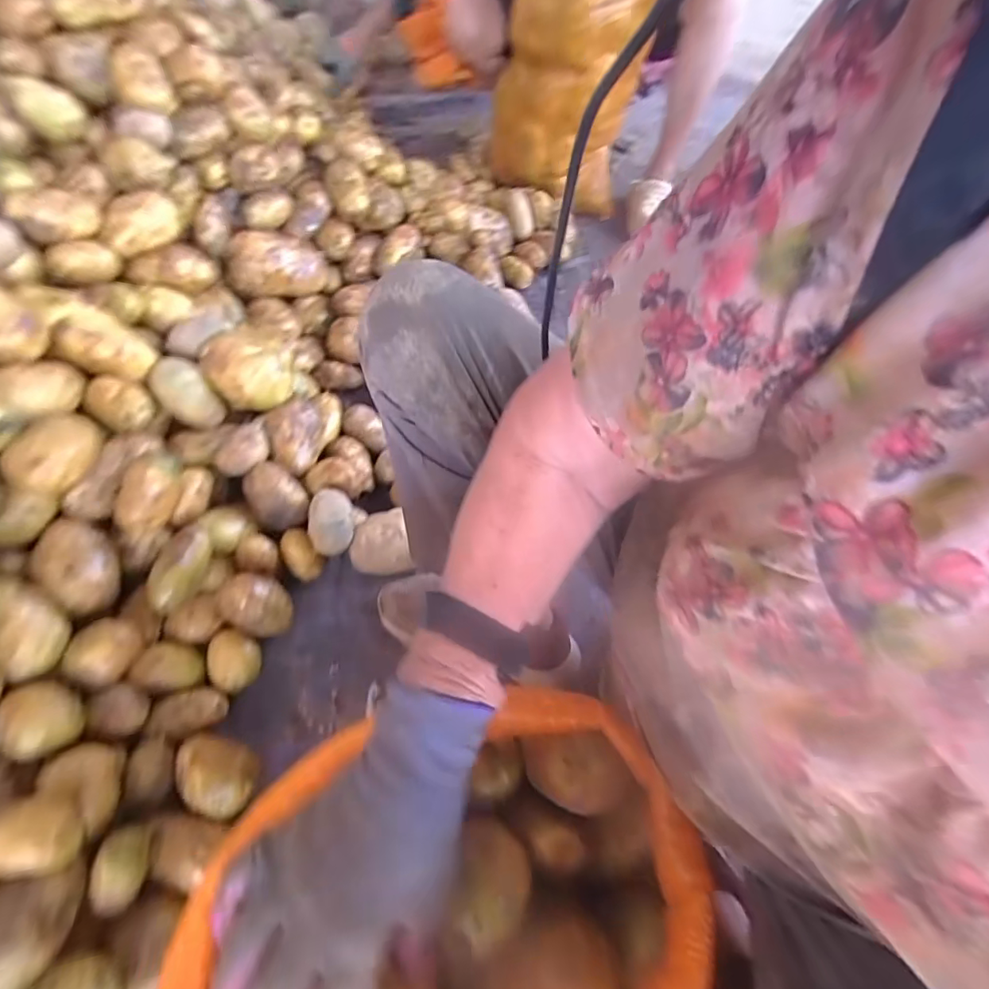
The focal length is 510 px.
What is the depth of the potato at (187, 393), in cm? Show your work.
Endpoints: (162, 357), (211, 428)
Physical size ≈ 11.6 cm
Size in pixels = √((211 − 162)² + (428 − 357)²) = 86 px
Distance from the camera = focal length × physical size ÷ size in pixels = 510 × 11.6 ÷ 86 = 68.8 cm
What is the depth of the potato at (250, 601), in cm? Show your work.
Endpoints: (216, 605), (293, 605)
Physical size ≈ 9.3 cm
Size in pixels = 293 − 216 = 77 px
Distance from the camera = focal length × physical size ÷ size in pixels = 510 × 9.3 ÷ 77 = 61.6 cm
